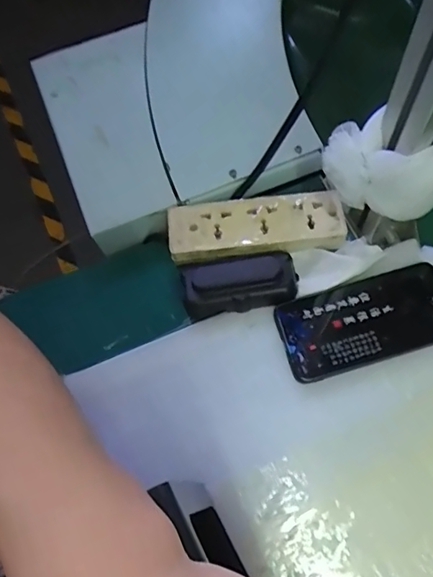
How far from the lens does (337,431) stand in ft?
1.35

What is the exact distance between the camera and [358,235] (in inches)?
19.14

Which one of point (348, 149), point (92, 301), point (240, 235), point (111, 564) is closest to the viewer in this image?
point (111, 564)

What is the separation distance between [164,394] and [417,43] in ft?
1.09

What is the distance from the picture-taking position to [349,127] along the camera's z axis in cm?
38.5

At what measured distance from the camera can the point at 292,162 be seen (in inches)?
19.61

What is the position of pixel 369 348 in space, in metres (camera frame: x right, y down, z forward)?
(0.135, 0.053, 0.431)

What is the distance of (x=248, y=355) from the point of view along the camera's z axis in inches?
17.59

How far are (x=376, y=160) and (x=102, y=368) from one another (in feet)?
0.97

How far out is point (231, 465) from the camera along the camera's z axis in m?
0.41

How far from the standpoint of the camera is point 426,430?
410mm

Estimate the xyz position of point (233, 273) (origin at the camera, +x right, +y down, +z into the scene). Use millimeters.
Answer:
(16, -14, 460)

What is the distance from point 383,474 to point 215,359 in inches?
6.73

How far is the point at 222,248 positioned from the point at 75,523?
30.9cm

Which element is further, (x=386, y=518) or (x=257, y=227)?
(x=257, y=227)

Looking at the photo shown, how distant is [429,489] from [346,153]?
0.28 m

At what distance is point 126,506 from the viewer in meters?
0.20

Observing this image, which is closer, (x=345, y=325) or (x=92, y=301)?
(x=345, y=325)

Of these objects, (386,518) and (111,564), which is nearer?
(111,564)

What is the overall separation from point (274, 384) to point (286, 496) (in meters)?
0.09

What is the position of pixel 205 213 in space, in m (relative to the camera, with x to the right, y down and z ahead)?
(-0.010, -0.073, 0.478)

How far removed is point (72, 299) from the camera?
0.53 meters

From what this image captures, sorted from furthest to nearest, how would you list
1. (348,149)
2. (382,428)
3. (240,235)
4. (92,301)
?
(92,301) > (240,235) > (382,428) > (348,149)
